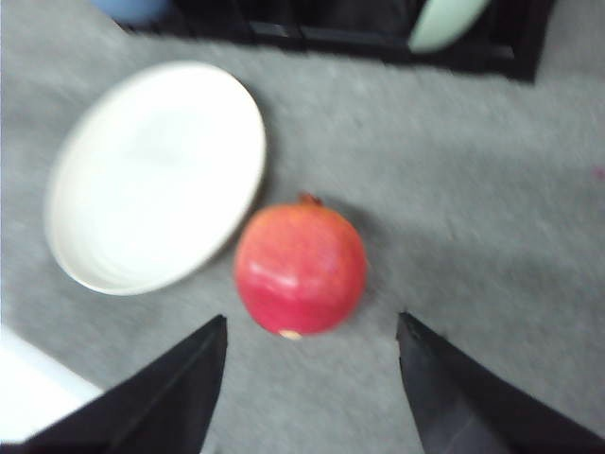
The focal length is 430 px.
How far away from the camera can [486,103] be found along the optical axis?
0.29 metres

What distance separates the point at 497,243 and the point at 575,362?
7.5 centimetres

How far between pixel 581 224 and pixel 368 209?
0.13 metres

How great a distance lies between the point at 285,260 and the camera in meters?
0.22

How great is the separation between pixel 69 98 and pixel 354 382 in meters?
0.40

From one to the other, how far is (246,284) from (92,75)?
342 millimetres

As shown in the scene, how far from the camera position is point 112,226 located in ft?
1.20

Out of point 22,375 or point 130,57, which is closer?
point 22,375

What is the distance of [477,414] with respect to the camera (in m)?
0.07

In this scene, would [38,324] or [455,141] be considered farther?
[38,324]

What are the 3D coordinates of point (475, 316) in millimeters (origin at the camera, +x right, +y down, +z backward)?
(96, 53, -250)

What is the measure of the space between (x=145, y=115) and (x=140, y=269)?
0.485ft

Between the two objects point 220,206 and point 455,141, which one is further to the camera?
point 220,206

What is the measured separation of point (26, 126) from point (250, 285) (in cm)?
37.3

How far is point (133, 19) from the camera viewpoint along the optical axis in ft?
1.27

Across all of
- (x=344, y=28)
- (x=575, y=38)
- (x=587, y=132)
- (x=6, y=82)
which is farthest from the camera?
(x=6, y=82)

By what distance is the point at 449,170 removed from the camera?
283mm

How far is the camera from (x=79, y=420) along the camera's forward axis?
0.07 meters

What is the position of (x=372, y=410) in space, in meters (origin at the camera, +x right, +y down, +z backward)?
(0.037, 0.109, -0.253)

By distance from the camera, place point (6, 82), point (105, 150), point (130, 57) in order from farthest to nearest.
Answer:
point (6, 82)
point (130, 57)
point (105, 150)

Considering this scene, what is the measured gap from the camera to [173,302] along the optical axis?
0.32 m

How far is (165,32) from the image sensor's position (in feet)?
1.40

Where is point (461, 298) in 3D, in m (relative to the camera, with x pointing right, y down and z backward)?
(0.090, 0.043, -0.256)
